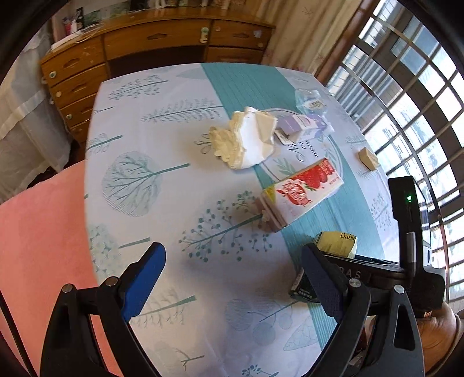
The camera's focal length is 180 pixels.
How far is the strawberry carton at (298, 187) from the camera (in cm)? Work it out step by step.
True span ≈ 5.0 cm
Opposite edges: (290, 175), (312, 208)
Span in pixels = √((312 − 290)² + (208 − 175)²) = 40 px
Depth = focal length × true span ÷ span in pixels = 180 × 5.0 ÷ 40 = 22.5 cm
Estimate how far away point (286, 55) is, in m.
0.630
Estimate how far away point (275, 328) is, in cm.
17.5
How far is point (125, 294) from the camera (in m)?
0.062
